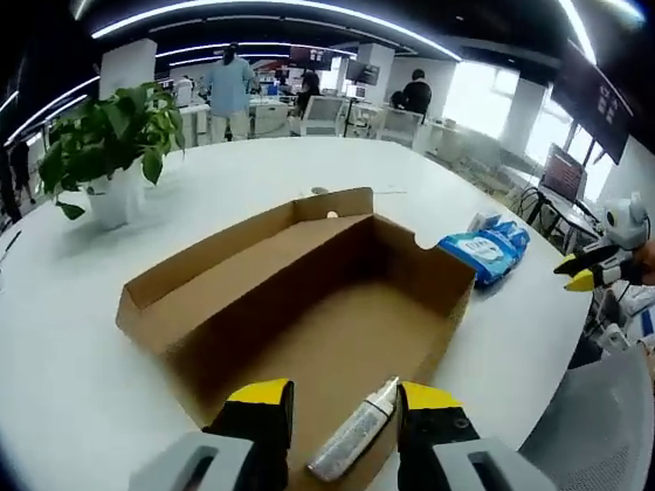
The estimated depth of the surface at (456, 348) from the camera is 25.8 centimetres.
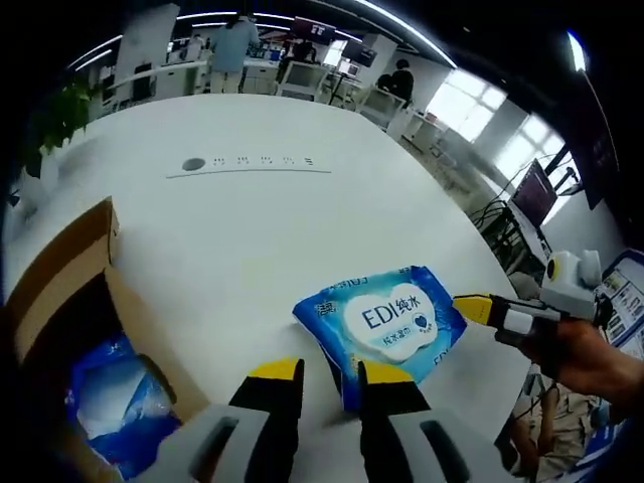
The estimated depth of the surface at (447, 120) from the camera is 310.2 centimetres.
